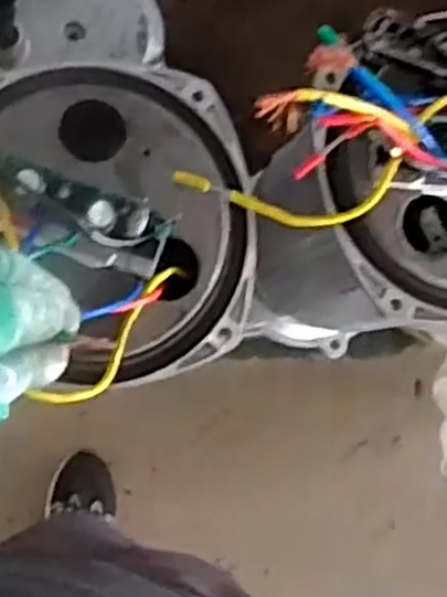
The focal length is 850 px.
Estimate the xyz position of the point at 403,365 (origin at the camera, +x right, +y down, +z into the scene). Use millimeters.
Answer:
(299, 114, 1480)

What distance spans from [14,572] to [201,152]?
9.33 inches

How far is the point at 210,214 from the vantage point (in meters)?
0.349

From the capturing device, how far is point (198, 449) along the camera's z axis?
1402 millimetres

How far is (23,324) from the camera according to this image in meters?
0.256

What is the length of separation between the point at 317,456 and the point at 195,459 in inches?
8.07

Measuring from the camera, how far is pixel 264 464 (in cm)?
141.1

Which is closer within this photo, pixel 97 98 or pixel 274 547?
pixel 97 98

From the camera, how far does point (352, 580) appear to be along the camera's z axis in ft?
4.766

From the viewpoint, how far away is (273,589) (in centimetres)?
136.3

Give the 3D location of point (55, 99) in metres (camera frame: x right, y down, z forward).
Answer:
(-0.069, -0.081, 0.341)

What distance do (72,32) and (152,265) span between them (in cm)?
24.2

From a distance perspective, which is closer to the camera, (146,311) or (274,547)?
(146,311)

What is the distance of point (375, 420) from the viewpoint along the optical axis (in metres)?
1.480

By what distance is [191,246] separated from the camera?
34.7 cm

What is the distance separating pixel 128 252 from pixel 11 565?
0.664ft

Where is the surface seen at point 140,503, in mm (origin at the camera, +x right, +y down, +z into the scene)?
(-136, 335, 1375)

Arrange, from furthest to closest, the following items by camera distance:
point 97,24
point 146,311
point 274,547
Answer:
1. point 274,547
2. point 97,24
3. point 146,311

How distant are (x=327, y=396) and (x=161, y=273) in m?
1.128

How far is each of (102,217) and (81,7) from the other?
260mm

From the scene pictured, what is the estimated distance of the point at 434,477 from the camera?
1.505 metres

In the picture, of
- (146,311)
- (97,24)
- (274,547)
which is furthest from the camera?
(274,547)

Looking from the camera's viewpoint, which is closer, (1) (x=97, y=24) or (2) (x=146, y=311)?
(2) (x=146, y=311)
